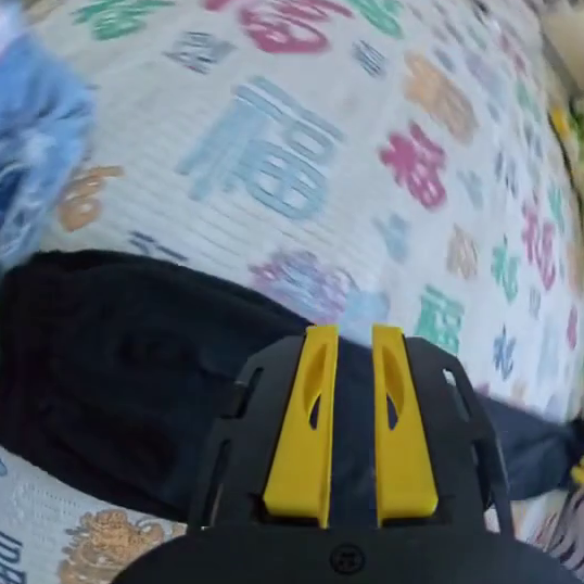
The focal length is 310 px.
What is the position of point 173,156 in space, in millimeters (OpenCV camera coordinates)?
(-123, -135, 286)

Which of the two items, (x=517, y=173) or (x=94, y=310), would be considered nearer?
(x=94, y=310)

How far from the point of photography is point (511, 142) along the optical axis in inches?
22.71

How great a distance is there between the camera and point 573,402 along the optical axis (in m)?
0.68

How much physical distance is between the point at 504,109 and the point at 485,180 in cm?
32.9

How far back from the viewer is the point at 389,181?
1.294 feet

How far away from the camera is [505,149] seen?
1.815 feet

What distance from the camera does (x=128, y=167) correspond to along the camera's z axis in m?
0.27

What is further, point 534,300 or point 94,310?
point 534,300

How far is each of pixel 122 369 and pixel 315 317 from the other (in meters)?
0.20

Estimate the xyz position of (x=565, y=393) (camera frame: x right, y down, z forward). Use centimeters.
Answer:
(81.0, 29.7, 63.3)

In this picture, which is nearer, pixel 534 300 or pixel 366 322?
pixel 366 322

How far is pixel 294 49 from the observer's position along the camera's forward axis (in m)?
0.36

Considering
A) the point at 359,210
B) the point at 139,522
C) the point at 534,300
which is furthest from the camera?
the point at 534,300

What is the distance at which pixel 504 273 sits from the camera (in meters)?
0.49

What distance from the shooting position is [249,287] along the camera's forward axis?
30.5 centimetres

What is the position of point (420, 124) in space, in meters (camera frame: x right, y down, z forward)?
(0.201, -0.287, 0.439)

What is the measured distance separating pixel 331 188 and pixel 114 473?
380 mm

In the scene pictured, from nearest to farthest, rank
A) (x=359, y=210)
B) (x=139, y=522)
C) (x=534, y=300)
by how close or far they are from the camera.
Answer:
(x=139, y=522) < (x=359, y=210) < (x=534, y=300)

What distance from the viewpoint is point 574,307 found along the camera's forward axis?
2.261 ft

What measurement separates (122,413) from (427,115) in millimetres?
602

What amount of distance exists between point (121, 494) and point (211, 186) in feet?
1.02

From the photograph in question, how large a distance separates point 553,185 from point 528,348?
56.8 cm
